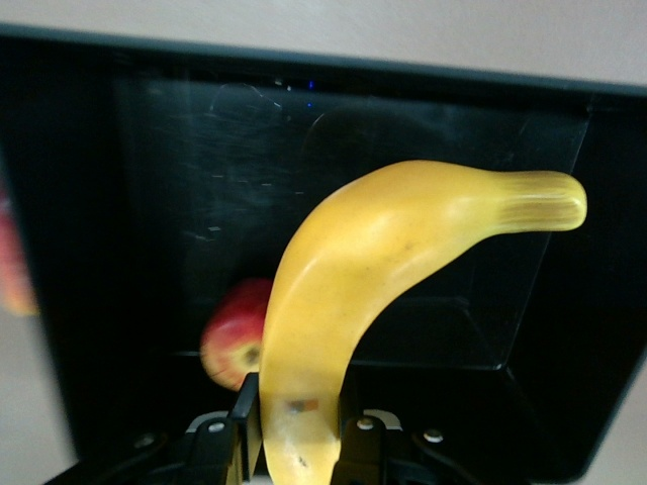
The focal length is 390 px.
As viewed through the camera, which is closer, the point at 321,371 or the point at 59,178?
the point at 321,371

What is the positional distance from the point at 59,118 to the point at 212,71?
0.089m

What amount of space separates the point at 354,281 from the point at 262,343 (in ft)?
0.138

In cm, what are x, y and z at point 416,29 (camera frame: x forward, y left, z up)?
(23.3, -5.3, 13.0)

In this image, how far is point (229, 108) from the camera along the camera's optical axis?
0.249 meters

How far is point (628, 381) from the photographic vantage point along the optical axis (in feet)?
0.725

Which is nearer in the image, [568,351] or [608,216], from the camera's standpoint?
[608,216]

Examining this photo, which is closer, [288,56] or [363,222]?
[363,222]

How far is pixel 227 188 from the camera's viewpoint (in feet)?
0.890

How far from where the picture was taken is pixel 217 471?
9.1 centimetres

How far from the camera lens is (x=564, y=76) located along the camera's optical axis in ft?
0.803

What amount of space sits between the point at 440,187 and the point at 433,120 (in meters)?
0.154

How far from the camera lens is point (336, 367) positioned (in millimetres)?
134

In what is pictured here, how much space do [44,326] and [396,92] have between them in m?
0.238

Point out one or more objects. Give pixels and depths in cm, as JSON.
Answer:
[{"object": "banana", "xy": [344, 302], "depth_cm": 12.6}, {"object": "apple", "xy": [234, 338], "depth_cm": 25.5}]

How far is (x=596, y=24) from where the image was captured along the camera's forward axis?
0.234m

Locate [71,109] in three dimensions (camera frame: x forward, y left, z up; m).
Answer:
(0.208, 0.137, 0.074)

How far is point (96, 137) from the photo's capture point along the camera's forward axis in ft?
0.757
